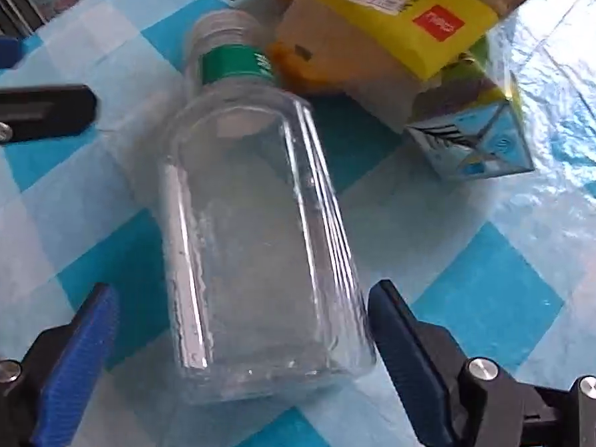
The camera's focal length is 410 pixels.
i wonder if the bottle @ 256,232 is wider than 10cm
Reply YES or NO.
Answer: NO
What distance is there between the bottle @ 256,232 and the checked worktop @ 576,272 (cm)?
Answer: 14.8cm
